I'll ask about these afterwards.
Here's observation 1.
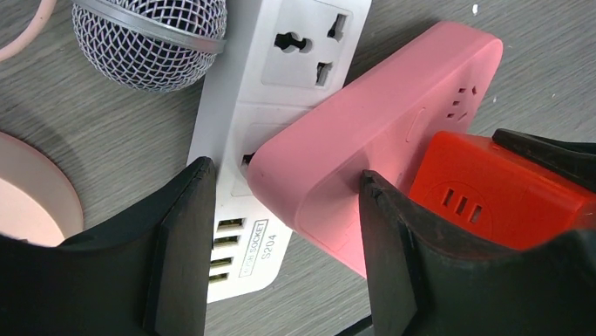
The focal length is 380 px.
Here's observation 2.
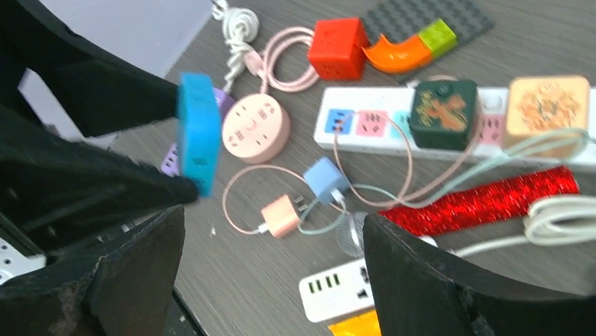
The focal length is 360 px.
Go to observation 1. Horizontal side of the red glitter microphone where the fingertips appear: right
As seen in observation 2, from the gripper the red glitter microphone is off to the right.
